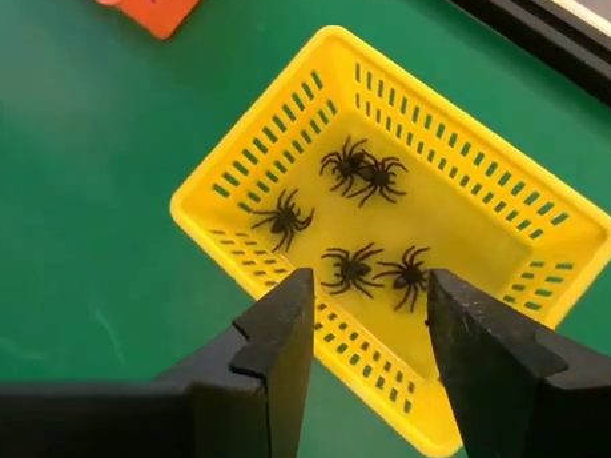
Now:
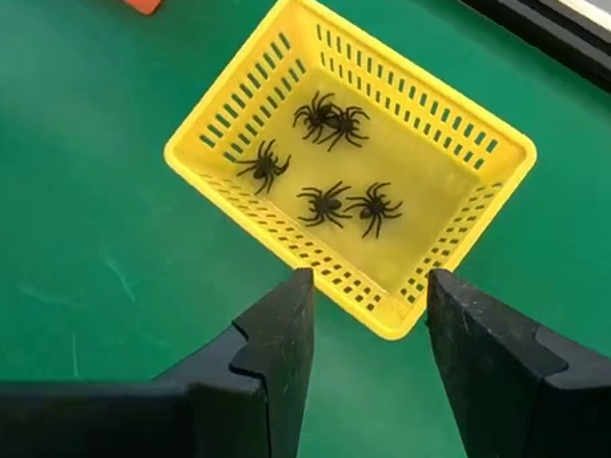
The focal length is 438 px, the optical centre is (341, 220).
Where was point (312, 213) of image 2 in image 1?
[336, 278]
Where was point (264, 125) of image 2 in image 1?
[286, 172]
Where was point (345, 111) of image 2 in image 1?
[381, 161]
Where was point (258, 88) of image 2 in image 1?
[284, 132]
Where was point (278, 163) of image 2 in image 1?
[300, 216]
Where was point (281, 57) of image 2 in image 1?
[312, 98]
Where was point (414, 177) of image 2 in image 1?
[458, 243]
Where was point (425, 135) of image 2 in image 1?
[472, 195]
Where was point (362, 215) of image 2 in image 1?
[396, 284]
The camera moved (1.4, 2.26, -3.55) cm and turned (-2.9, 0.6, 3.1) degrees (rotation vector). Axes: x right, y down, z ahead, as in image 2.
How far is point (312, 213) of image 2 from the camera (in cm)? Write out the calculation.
Same point in image 1: (336, 278)
Lens distortion: small
With the camera's turn undone = (336, 278) rotated by (2.9, -0.6, -3.1) degrees = (334, 256)
Disparity in y = 256 - 213 = 43 px
Pixels from centre = 256 - 220 = 36 px
Depth = (focal length × move down - pixels from centre × move ahead) / disparity = (438 × 2.26 - 36 × (-3.55)) / 43 = (989.88 - (-127.8)) / 43 = 1117.68 / 43 = 26.0 cm
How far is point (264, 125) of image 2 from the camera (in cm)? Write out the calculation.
Same point in image 1: (286, 172)
Lens distortion: small
With the camera's turn undone = (286, 172) rotated by (2.9, -0.6, -3.1) degrees = (278, 153)
Disparity in y = 153 - 125 = 28 px
Pixels from centre = 153 - 220 = -67 px
Depth = (focal length × move down - pixels from centre × move ahead) / disparity = (438 × 2.26 - (-67) × (-3.55)) / 28 = (989.88 - 237.85) / 28 = 752.03 / 28 = 26.9 cm
